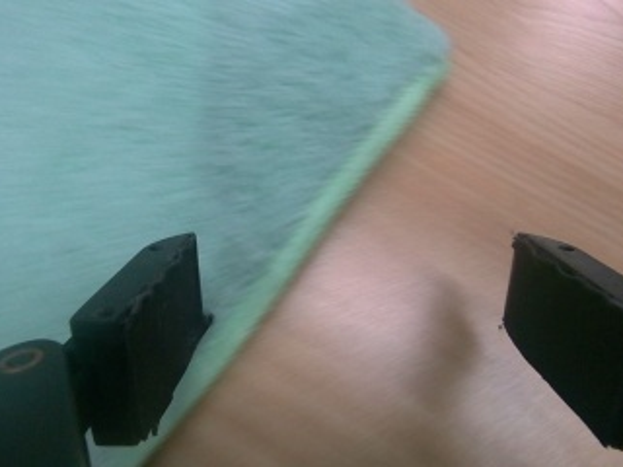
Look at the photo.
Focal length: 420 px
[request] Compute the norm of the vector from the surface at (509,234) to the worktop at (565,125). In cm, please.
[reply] Approximately 5 cm
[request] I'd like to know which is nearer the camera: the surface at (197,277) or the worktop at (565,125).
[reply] The surface at (197,277)
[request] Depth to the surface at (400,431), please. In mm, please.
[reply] Approximately 105 mm
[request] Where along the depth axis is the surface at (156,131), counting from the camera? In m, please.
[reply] Approximately 0.11 m
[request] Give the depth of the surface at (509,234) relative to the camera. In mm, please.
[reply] Approximately 126 mm
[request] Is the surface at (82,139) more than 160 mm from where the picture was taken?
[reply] No
